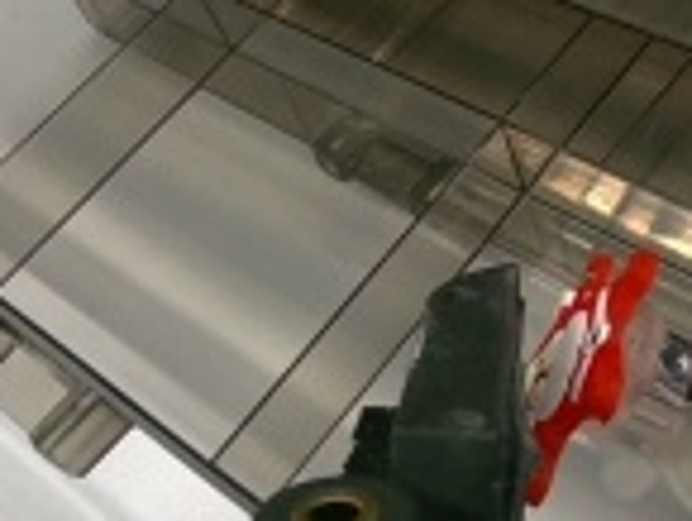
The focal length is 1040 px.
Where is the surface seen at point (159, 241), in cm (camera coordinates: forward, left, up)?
(23.5, 3.9, 0.4)

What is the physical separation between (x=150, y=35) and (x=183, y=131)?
0.038 metres

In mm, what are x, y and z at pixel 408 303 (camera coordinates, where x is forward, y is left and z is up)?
(206, -13, -9)

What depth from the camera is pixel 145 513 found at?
19.5 cm

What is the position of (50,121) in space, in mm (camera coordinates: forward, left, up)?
(269, 70, 33)

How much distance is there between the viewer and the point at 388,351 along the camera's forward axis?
0.200 metres

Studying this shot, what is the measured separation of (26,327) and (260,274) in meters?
0.079

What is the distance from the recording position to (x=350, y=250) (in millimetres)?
218

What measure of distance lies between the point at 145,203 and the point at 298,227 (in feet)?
0.125

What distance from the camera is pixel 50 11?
0.975 ft

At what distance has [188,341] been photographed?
0.708 ft

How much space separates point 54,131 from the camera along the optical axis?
10.48 inches

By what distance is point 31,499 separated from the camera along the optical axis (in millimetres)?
204

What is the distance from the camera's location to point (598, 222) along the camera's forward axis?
0.201 meters

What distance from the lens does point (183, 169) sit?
24.6 cm

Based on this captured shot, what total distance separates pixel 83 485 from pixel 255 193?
0.071 m

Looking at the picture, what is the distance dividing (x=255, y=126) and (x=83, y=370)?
0.117 metres
